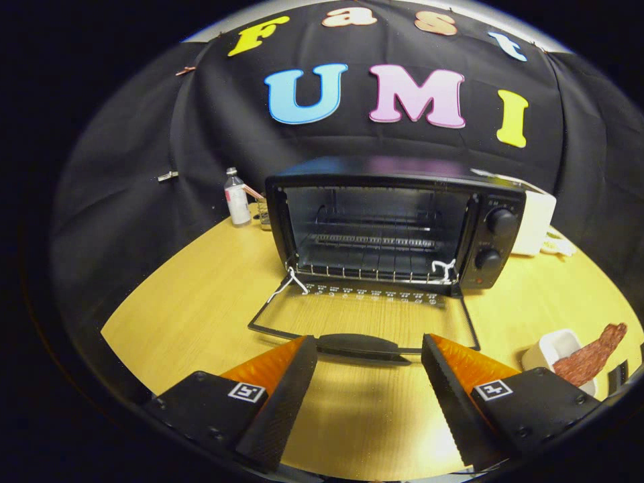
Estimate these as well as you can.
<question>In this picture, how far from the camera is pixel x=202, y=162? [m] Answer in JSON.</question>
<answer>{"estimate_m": 0.789}</answer>
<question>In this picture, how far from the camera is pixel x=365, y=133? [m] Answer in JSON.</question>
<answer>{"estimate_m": 0.698}</answer>
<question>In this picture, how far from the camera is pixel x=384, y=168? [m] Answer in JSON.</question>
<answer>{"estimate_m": 0.260}</answer>
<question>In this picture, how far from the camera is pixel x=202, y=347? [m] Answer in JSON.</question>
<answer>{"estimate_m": 0.242}</answer>
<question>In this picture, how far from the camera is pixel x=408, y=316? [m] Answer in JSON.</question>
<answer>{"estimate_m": 0.258}</answer>
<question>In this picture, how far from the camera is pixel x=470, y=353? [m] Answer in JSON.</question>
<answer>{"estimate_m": 0.087}</answer>
